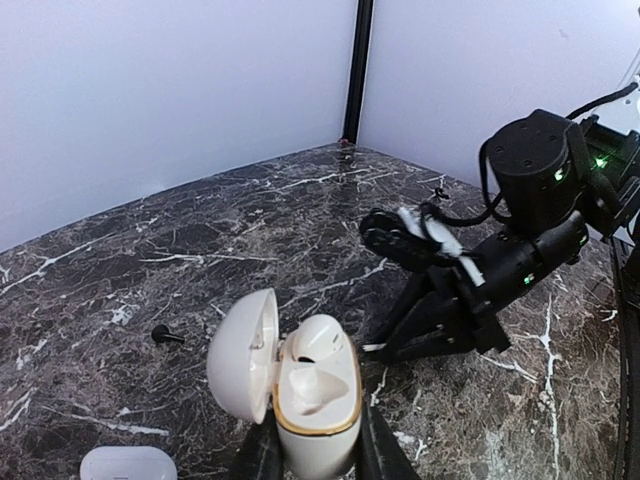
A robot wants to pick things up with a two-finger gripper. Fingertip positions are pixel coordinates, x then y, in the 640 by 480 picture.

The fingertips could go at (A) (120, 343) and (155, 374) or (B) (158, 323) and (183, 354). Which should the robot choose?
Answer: B

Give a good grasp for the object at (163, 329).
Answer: [[163, 316], [168, 359]]

